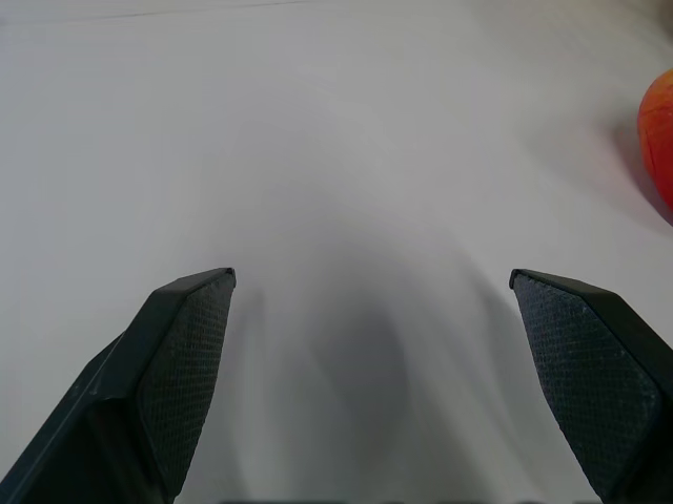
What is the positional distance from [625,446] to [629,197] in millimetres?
136

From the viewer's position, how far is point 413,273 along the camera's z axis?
0.443 feet

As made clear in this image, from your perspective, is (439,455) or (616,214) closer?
(439,455)

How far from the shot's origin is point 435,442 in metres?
0.104

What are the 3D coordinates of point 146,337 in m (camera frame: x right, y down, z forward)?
(-0.030, 0.013, 0.065)

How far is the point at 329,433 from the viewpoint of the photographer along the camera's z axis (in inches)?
4.09

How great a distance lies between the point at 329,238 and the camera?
0.471 ft

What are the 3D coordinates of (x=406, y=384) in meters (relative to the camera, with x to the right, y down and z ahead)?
(0.019, 0.036, 0.112)

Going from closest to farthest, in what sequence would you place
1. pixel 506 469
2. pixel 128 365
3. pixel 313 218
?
pixel 128 365, pixel 506 469, pixel 313 218

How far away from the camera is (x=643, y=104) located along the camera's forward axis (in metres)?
0.164

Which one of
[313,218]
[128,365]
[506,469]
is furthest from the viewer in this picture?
[313,218]

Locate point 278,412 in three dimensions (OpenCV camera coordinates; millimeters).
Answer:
(-15, 41, 106)

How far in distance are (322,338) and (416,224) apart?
56 mm

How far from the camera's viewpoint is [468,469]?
100 mm

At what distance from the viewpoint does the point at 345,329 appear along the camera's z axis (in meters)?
0.122

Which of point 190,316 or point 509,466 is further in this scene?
point 509,466

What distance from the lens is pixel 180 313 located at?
0.071 m

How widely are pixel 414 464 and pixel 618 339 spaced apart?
58 mm

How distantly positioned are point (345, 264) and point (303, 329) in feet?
0.089

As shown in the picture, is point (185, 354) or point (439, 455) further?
point (439, 455)

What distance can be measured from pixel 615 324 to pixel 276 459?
0.254 ft

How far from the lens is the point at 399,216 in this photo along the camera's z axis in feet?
0.495

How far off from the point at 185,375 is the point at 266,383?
42 millimetres
